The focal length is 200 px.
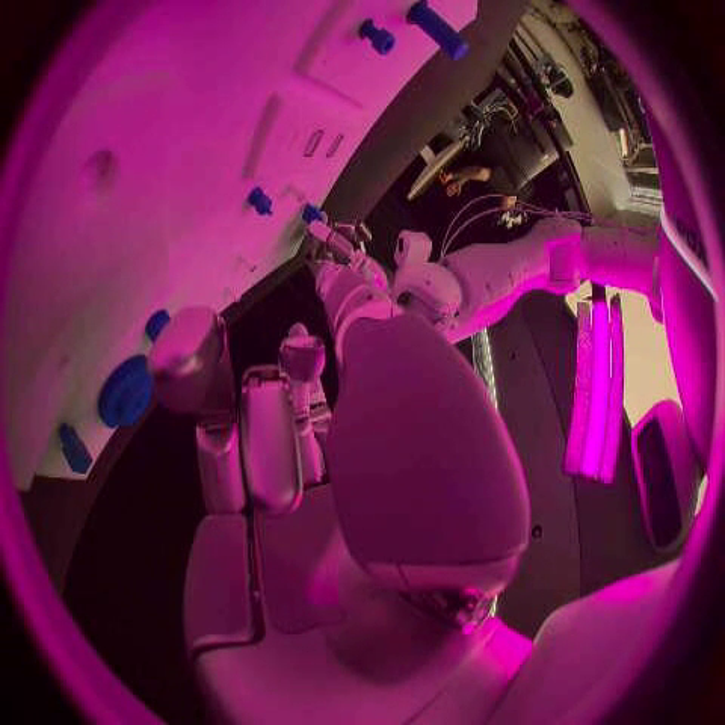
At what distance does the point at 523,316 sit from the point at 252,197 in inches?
103.99

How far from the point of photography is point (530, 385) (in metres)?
1.47

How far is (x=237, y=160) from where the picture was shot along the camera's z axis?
0.09 meters

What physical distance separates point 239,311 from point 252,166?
9.61 inches

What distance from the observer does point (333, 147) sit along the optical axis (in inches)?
6.38

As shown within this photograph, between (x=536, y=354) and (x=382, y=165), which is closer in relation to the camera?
(x=382, y=165)

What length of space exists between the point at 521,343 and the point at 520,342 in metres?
0.03

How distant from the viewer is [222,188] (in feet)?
0.33

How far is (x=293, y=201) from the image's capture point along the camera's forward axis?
0.20 m

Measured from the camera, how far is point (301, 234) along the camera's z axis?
0.998 ft

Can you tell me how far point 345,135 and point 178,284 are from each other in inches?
7.61

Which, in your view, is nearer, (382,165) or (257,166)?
(257,166)

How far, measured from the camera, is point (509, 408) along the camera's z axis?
5.146ft

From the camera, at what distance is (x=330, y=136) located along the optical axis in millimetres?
142

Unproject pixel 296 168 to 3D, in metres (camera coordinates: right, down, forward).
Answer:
(-0.053, -0.138, 0.146)

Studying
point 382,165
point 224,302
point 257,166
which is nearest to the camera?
point 257,166

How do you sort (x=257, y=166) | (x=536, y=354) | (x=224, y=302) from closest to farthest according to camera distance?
1. (x=257, y=166)
2. (x=224, y=302)
3. (x=536, y=354)

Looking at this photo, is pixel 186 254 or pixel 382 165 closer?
pixel 186 254

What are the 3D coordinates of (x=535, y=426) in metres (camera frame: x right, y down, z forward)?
(1.511, 0.443, 1.285)

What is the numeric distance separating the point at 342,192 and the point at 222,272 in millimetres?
235

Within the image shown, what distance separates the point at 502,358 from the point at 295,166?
238.1 cm

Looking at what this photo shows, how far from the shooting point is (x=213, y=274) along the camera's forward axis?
0.532ft

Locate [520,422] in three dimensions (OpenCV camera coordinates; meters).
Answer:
(1.454, 0.434, 1.426)
